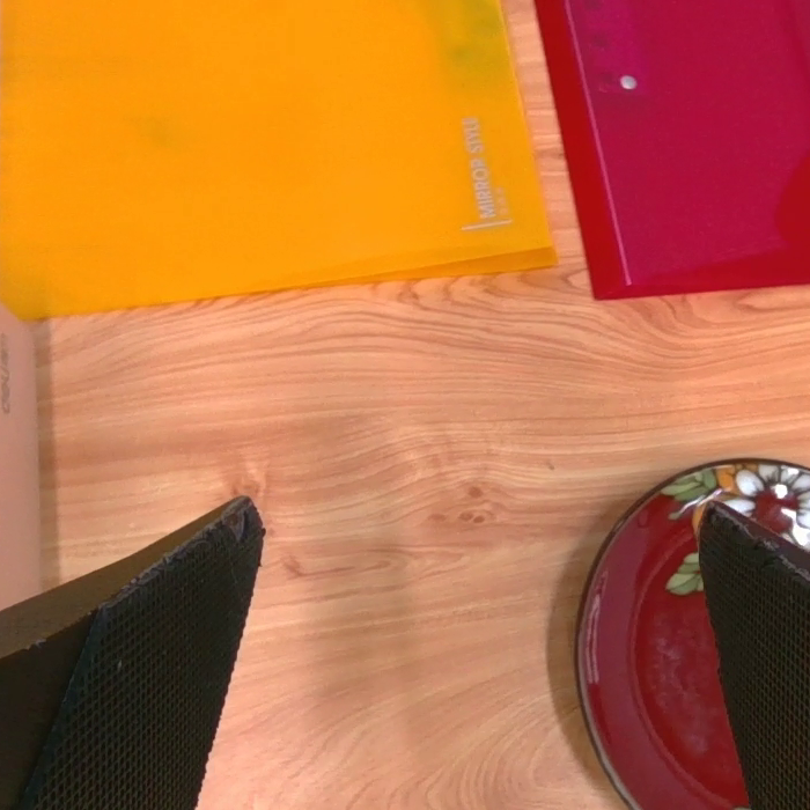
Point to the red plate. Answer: (652, 641)
